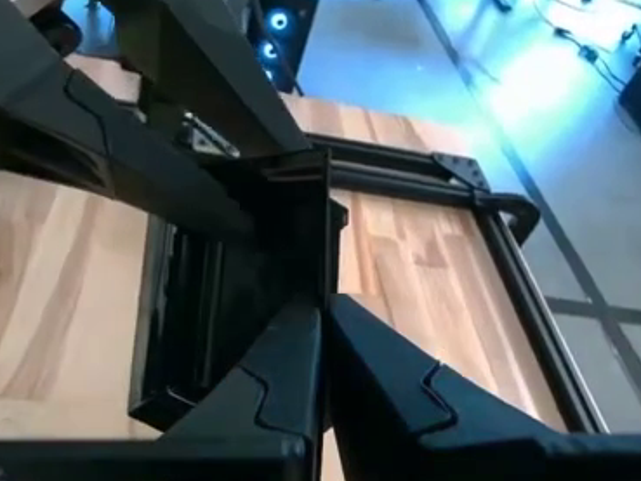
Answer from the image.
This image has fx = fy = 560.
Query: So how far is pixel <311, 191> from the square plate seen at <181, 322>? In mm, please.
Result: about 44 millimeters
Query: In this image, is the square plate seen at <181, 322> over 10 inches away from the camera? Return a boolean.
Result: false
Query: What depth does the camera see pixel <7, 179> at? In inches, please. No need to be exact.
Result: about 20 inches
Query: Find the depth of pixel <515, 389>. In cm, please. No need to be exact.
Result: about 50 centimeters
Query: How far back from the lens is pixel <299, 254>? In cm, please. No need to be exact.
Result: about 12 centimeters
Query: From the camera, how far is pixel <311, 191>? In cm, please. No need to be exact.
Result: about 12 centimeters
